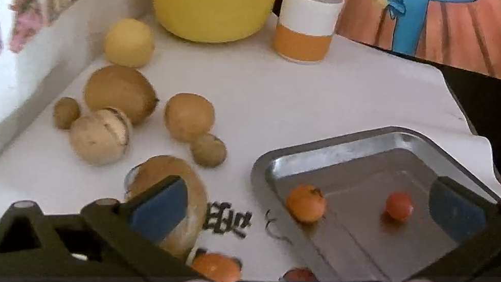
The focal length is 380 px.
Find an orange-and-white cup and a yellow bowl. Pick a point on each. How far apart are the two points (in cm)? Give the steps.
Orange-and-white cup: at (312, 3), depth ≈ 47.1 cm
Yellow bowl: at (192, 13), depth ≈ 43.7 cm
Gap in the image plane ≈ 14.5 cm
Depth gap = 47.1 - 43.7 = 3.4 cm
Total distance = √(gap in the image plane² + depth gap²) = √(14.5² + 3.4²) = 14.9 cm
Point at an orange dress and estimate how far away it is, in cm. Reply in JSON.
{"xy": [479, 36], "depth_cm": 87.5}
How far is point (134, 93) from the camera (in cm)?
30.1
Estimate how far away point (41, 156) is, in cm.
25.3
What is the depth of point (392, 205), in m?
0.29
